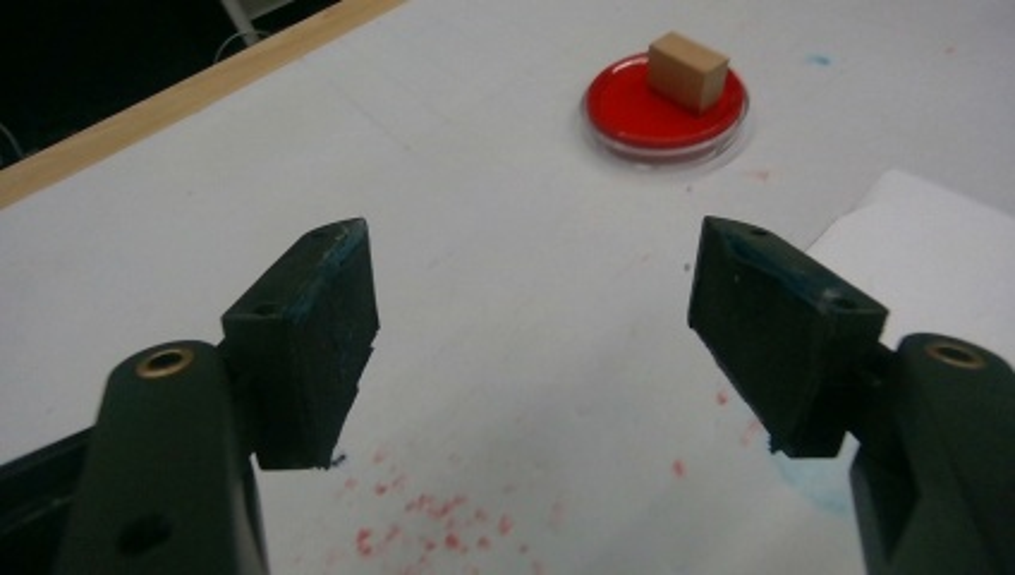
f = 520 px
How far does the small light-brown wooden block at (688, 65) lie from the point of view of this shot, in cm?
23.2 cm
